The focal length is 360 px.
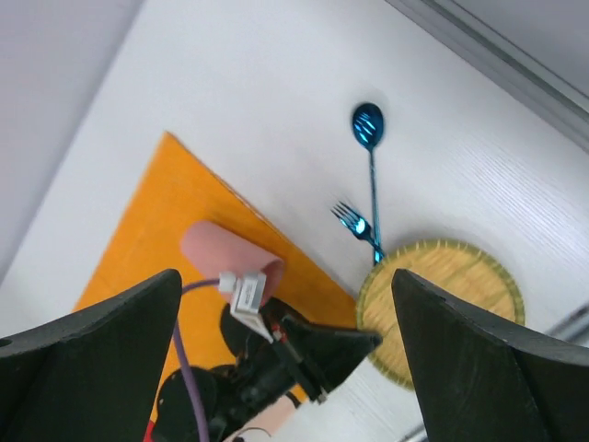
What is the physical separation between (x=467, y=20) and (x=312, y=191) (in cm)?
25.9

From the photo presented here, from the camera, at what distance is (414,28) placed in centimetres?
40.5

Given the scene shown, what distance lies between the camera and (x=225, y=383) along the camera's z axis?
333 millimetres

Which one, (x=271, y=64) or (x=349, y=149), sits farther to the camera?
(x=271, y=64)

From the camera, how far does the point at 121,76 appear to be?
58.2cm

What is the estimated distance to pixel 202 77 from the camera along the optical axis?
1.712 ft

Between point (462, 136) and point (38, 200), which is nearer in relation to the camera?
point (462, 136)

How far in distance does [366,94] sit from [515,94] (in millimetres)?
158

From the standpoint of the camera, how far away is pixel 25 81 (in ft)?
1.69

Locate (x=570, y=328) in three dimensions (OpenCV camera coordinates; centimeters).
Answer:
(29.3, 11.1, 37.8)

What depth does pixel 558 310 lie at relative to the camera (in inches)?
14.96

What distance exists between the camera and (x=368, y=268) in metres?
0.46

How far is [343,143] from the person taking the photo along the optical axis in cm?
45.0

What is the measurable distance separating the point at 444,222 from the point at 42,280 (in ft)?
2.46

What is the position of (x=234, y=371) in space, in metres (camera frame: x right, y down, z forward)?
(-0.063, 0.155, 0.378)

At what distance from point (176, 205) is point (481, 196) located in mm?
424

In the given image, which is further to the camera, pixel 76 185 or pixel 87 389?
pixel 76 185

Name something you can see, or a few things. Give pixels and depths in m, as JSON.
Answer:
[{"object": "spoon", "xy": [373, 180], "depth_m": 0.440}]
